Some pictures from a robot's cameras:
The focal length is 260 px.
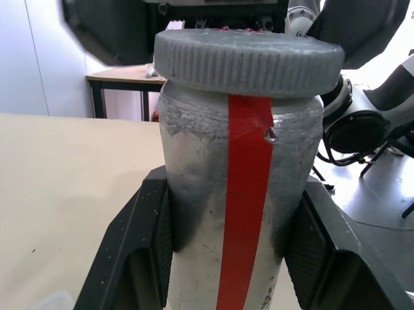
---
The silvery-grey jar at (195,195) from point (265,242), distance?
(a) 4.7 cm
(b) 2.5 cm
(b) 2.5 cm

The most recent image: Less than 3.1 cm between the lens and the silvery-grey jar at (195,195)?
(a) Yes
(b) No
(b) No

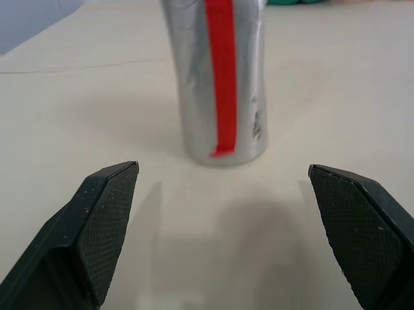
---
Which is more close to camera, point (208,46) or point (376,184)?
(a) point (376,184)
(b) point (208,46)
(a) point (376,184)

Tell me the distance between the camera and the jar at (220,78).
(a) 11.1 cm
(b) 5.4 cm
(a) 11.1 cm

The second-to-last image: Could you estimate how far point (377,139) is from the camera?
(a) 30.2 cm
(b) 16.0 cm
(a) 30.2 cm

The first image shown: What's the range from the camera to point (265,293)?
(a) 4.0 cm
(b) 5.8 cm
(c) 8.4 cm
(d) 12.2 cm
(c) 8.4 cm

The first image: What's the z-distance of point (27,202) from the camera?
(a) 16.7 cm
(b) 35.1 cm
(b) 35.1 cm

